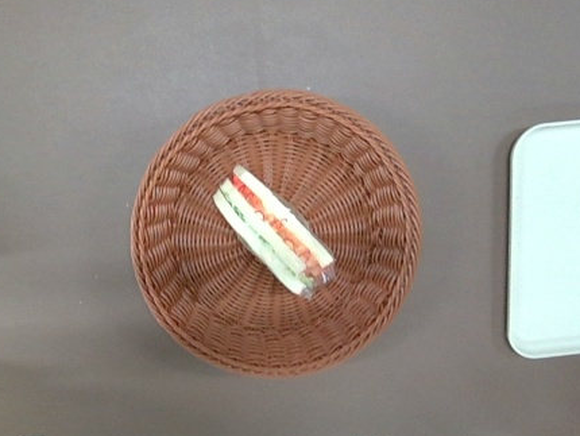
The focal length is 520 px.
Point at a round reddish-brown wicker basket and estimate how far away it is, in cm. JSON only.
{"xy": [201, 298], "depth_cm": 59.0}
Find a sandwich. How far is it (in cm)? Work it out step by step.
Position in the image: (275, 231)
Opposite edges: (252, 251), (293, 212)
Span in pixels = sqrt((293 - 252)^2 + (251 - 212)^2) = 57 px
Real span: about 5.3 cm
Depth = focal length * real span / span in pixels = 520 * 5.3 / 57 = 48.4 cm
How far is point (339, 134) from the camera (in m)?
0.520
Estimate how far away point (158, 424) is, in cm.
63.8
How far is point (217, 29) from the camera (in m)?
0.533
